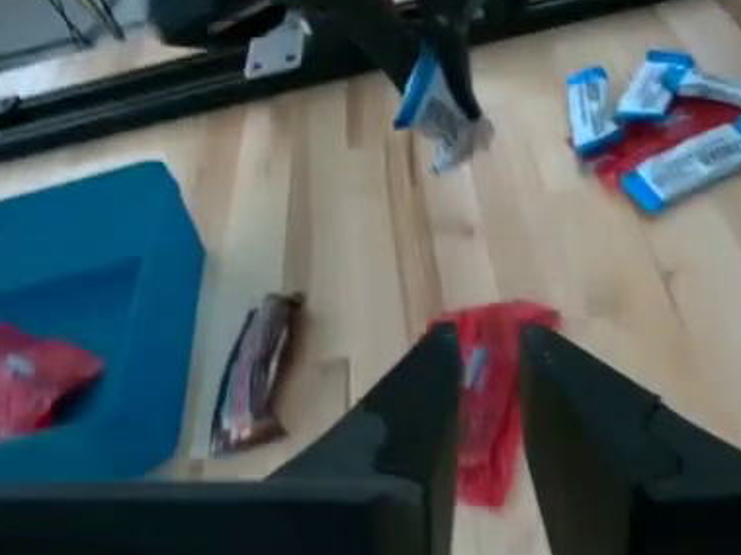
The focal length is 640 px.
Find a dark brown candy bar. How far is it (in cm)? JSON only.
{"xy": [245, 426], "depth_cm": 31.9}
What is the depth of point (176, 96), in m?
0.545
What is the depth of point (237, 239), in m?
0.432
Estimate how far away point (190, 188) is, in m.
0.483
